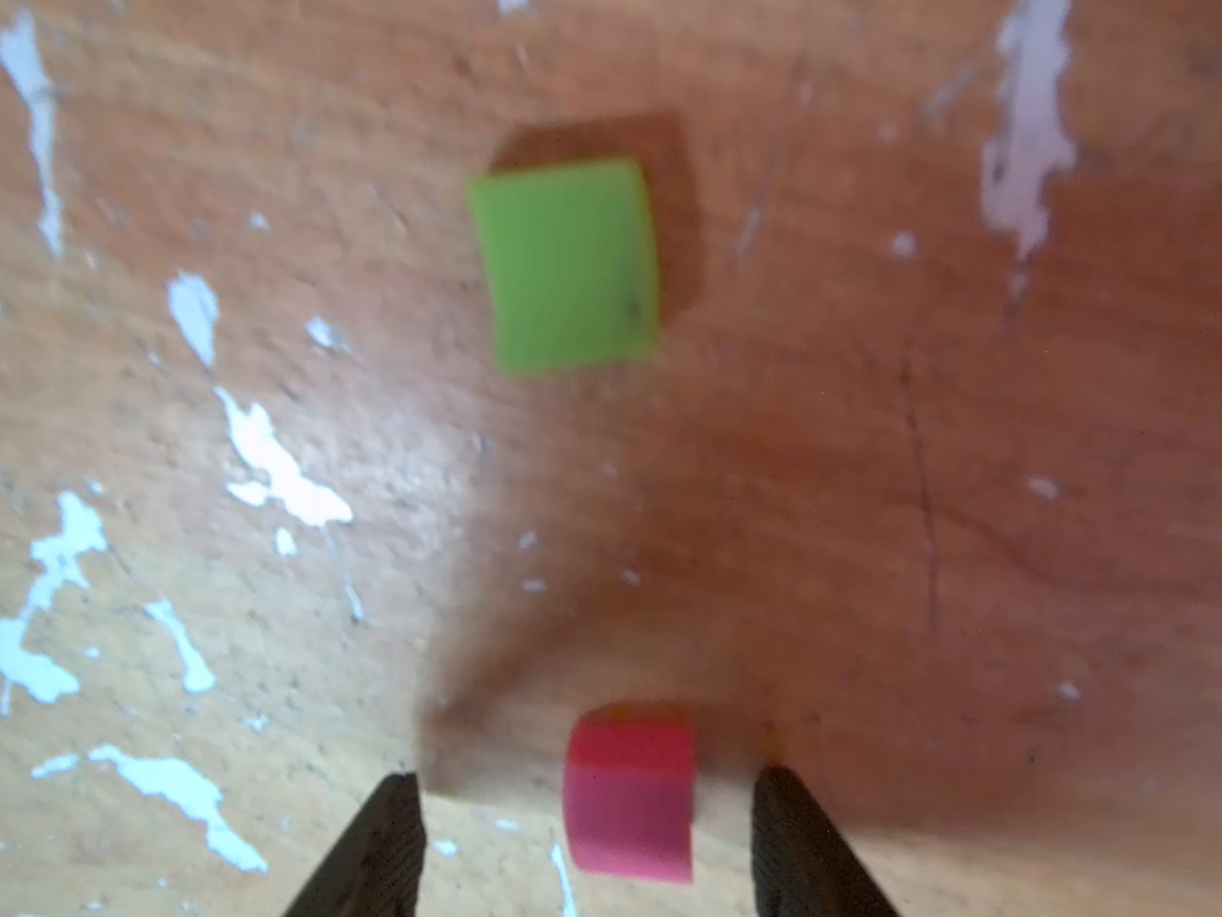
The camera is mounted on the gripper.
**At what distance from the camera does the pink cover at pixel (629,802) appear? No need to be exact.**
That's 9cm.

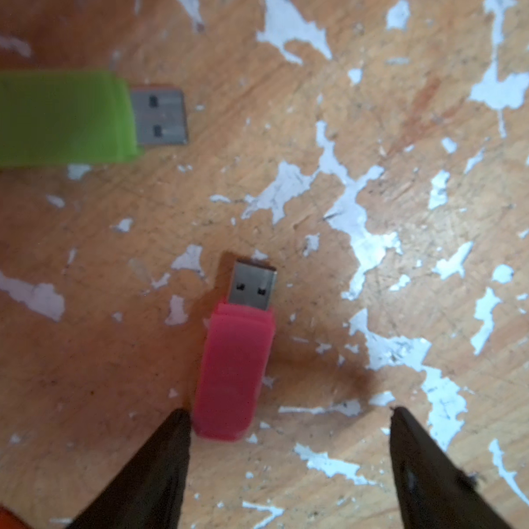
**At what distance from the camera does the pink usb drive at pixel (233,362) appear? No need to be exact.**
That's 8cm.

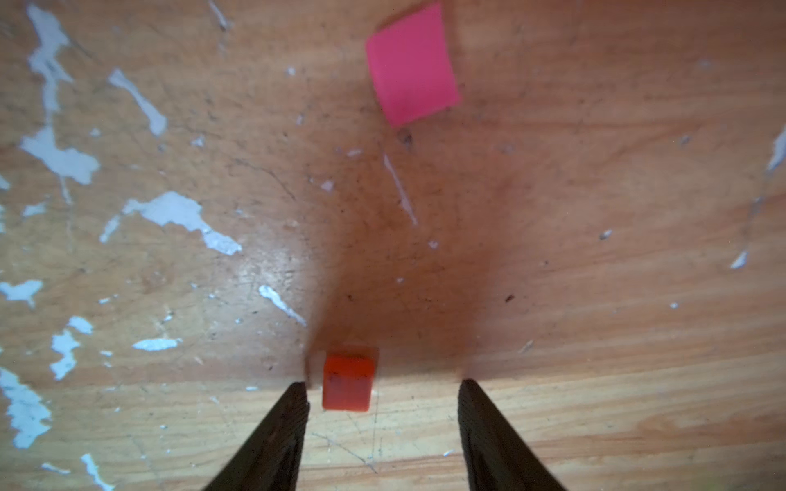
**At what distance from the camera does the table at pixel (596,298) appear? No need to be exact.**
That's 9cm.

